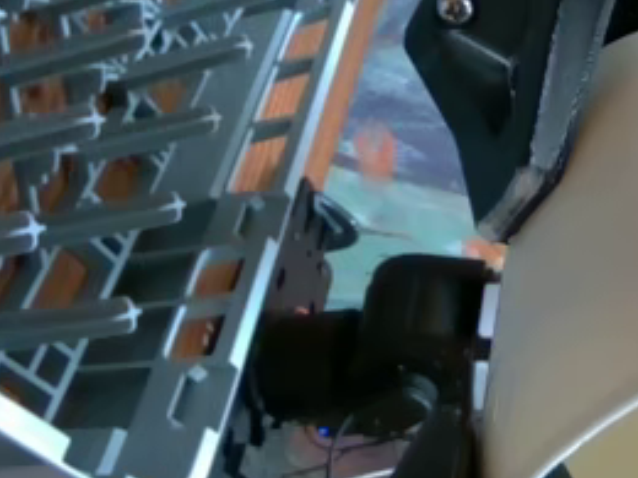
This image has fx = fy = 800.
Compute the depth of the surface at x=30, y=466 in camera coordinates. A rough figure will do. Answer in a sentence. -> I'd say 28 cm.
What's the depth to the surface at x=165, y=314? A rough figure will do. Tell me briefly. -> Somewhere near 39 cm.
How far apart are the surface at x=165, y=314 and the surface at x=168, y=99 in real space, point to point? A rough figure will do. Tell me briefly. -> About 14 cm apart.
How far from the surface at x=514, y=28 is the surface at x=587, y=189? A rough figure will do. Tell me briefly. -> 6 cm or so.
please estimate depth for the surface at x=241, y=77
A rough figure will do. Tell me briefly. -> About 48 cm.
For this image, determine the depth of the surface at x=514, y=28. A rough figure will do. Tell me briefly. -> Roughly 14 cm.
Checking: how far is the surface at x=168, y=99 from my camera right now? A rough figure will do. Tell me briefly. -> About 48 cm from the camera.
